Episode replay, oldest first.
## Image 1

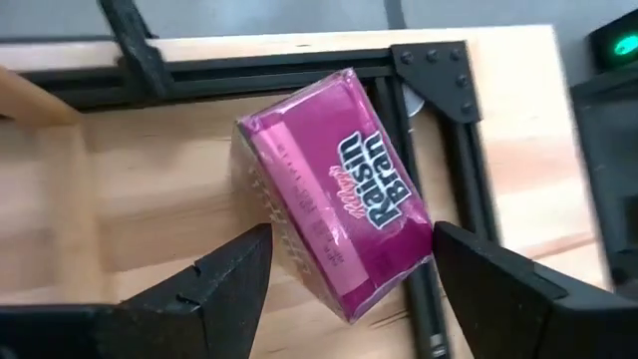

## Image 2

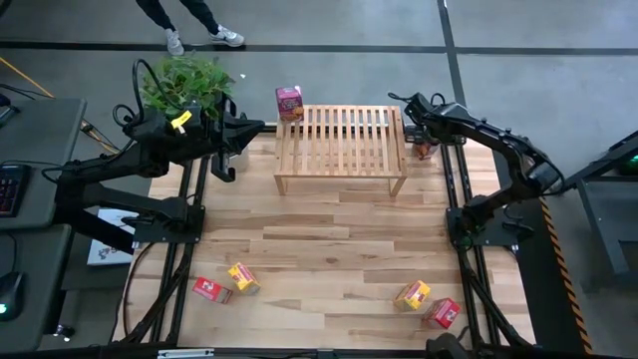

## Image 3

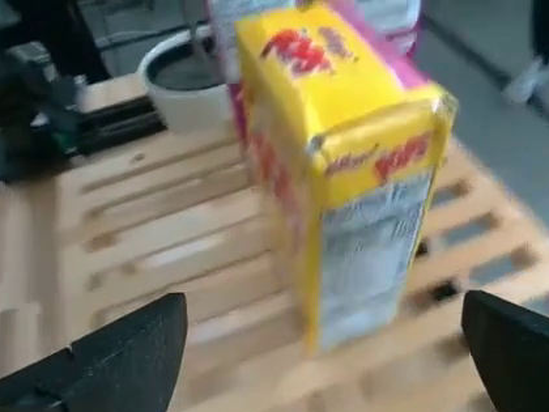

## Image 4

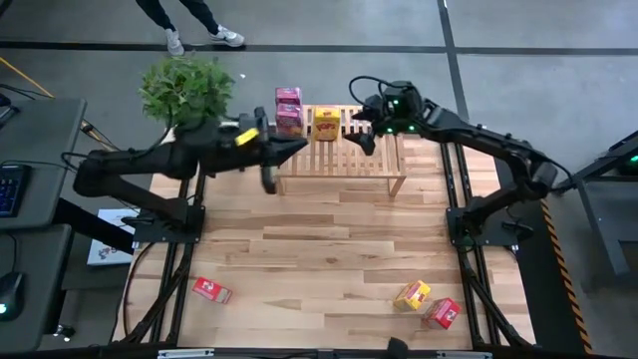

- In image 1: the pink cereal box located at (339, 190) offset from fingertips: 0.006 m left, 0.017 m up and 0.002 m back.
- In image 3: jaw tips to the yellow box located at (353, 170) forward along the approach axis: 0.014 m.
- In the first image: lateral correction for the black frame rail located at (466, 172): Right.
